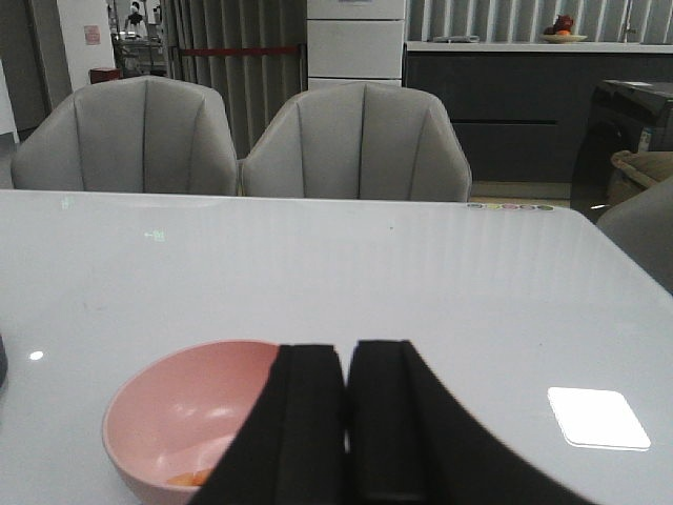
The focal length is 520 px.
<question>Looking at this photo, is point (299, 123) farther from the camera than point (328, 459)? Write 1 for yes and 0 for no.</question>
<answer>1</answer>
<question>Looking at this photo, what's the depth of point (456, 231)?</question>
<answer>Seen from the camera, point (456, 231) lies at a depth of 75.7 centimetres.</answer>
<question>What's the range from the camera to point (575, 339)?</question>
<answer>By my estimate, point (575, 339) is 50.0 centimetres from the camera.</answer>
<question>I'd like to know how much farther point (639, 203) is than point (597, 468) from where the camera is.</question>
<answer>With point (597, 468) set to zero depth, point (639, 203) sits at 55.2 centimetres.</answer>
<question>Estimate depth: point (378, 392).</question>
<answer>In this image, the depth of point (378, 392) is roughly 9.7 centimetres.</answer>
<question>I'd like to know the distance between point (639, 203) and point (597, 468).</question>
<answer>The straight-line distance between point (639, 203) and point (597, 468) is 68.9 centimetres.</answer>
